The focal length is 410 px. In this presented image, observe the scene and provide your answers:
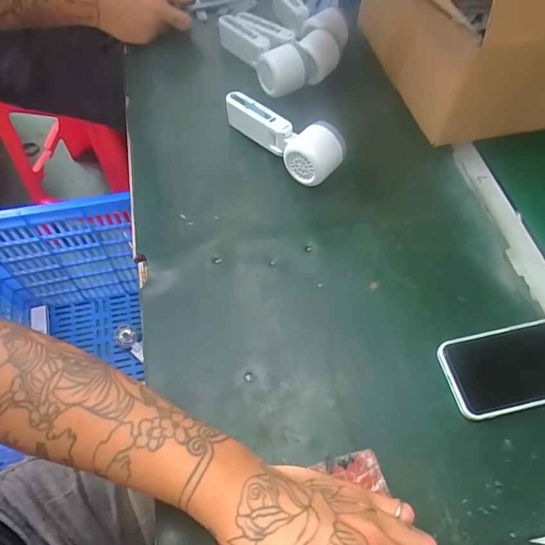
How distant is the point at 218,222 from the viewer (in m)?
0.473

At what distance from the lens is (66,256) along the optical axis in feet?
3.341

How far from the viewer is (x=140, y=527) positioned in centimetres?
48.1

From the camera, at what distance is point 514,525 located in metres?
0.336

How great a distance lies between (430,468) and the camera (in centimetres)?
35.8

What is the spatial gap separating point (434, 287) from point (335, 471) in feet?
0.732

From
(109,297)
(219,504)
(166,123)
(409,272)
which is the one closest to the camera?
(219,504)

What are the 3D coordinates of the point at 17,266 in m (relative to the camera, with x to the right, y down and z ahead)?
(-0.615, -0.015, 0.999)

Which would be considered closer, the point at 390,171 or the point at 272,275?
the point at 272,275

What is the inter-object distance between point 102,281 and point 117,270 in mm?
61

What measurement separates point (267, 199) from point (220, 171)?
8.3 centimetres

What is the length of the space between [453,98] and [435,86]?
0.035 metres

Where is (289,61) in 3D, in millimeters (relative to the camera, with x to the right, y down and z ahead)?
(23, -287, 564)

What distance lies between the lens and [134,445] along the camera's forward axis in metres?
0.273

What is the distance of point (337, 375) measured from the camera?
0.399 metres

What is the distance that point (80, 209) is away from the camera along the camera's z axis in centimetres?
89.4

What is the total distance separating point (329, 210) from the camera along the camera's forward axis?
0.484 meters

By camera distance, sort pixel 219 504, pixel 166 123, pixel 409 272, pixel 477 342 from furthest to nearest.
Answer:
pixel 166 123, pixel 409 272, pixel 477 342, pixel 219 504

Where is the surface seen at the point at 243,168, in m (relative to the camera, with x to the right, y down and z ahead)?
(-0.037, -0.132, 0.522)

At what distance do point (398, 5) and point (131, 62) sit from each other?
36.3 centimetres

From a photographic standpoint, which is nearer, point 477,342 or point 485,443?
point 485,443

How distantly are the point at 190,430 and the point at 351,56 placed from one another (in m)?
0.574
